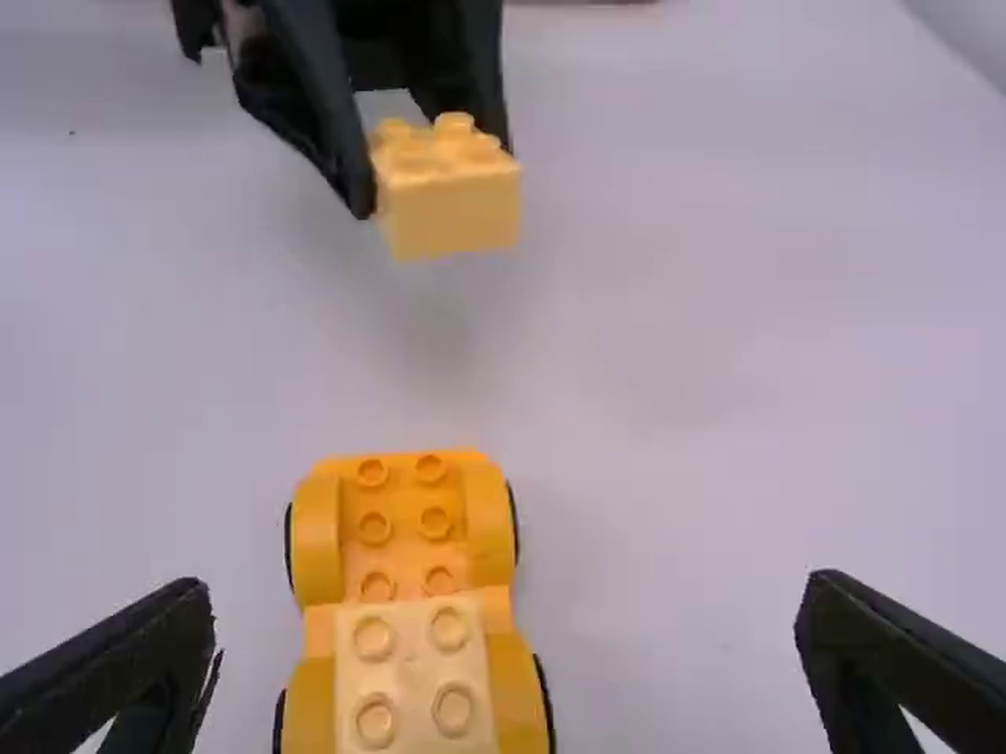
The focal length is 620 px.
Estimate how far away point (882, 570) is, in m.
0.198
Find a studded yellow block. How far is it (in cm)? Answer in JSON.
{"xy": [448, 181], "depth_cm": 13.8}
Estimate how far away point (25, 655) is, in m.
0.159
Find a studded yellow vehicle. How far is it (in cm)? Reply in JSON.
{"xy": [417, 663], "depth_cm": 13.1}
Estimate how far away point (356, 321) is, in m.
0.233
